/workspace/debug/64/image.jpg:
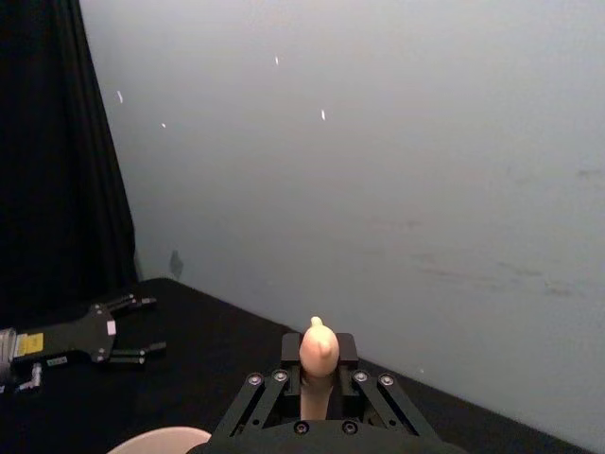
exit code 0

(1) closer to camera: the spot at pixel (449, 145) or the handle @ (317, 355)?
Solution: handle @ (317, 355)
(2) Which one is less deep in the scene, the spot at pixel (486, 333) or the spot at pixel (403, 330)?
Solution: spot at pixel (486, 333)
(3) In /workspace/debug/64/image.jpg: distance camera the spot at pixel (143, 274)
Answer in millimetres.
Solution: 1058
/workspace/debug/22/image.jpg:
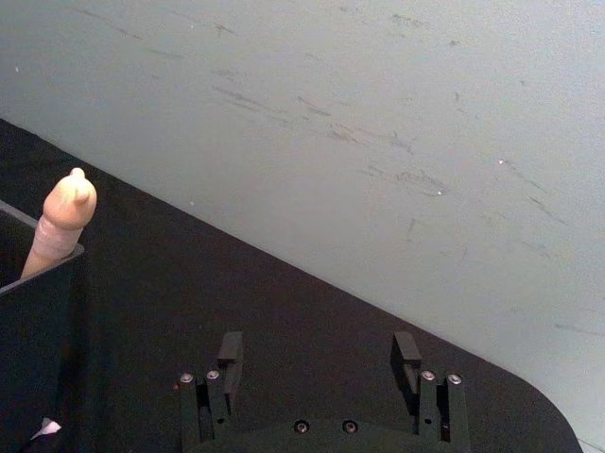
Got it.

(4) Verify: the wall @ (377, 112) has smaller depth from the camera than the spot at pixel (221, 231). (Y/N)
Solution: Y.
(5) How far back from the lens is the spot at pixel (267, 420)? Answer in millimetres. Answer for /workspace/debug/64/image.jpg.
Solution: 112
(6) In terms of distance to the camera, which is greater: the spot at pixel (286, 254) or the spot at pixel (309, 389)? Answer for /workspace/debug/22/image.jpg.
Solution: spot at pixel (286, 254)
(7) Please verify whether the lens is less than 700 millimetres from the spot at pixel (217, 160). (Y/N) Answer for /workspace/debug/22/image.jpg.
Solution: Y.
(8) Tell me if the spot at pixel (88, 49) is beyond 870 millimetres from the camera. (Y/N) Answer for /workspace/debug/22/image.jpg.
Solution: N.
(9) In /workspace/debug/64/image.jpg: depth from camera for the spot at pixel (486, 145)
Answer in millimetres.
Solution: 387
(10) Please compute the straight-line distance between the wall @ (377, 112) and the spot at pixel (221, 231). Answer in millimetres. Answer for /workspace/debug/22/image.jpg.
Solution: 230
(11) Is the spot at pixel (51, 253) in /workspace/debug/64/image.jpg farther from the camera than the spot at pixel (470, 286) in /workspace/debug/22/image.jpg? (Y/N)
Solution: Y.
